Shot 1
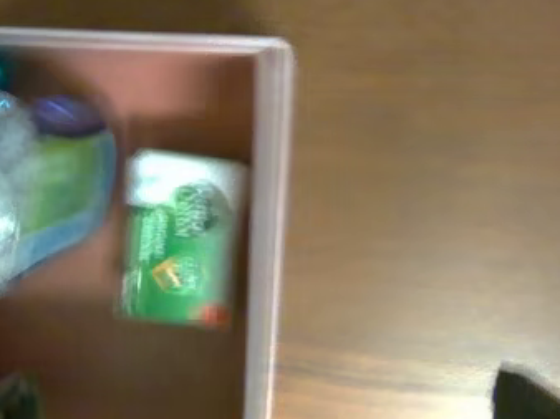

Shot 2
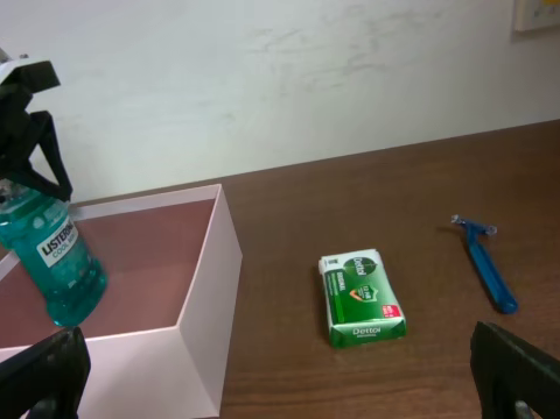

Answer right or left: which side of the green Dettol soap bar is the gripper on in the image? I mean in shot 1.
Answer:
Right
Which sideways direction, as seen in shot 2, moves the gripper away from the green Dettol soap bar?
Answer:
Left
